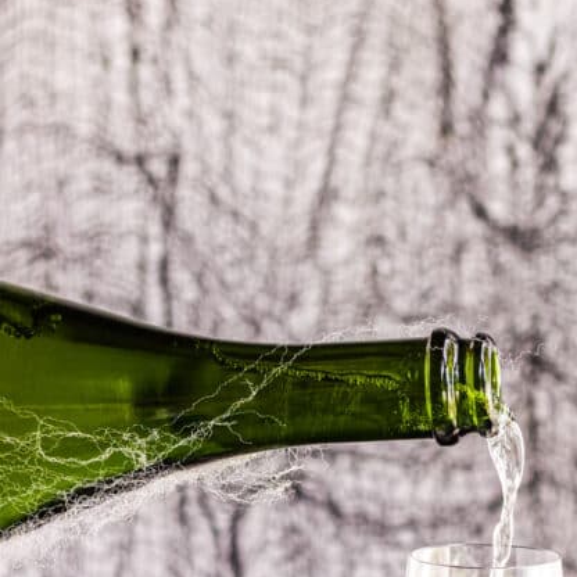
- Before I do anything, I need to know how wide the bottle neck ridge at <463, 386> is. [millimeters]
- 27 mm
